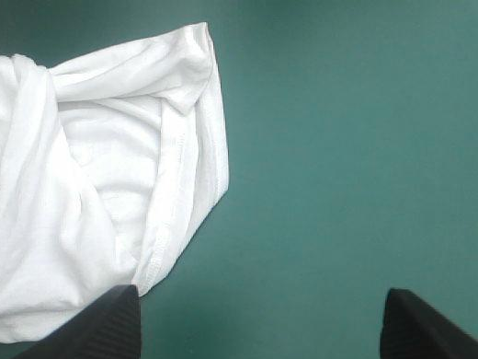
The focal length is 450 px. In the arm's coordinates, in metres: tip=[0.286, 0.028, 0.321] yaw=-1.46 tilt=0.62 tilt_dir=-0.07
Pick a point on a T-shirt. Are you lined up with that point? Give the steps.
T-shirt: at (75, 203)
Spot straight below the gripper: (218, 314)
Gap right in the image ≈ -0.111 m
Gap up in the image ≈ 0.080 m
Image right, in the arm's axes = (cos(yaw), sin(yaw)) = (cos(-1.46), sin(-1.46)) = (0.111, -0.994)
Image up, in the arm's axes = (-sin(yaw), cos(yaw)) = (0.994, 0.111)
Move = gap right × image right + gap up × image up = -0.111 × (0.111, -0.994) + 0.080 × (0.994, 0.111) = (0.067, 0.119) m
Goal = tip + move = (0.286, 0.028) + (0.067, 0.119) = (0.353, 0.147) m
Length of the move = √(0.067² + 0.119²) = 0.137 m
Lined up (within 0.02 m)? 0.137 ≥ 0.02, so no
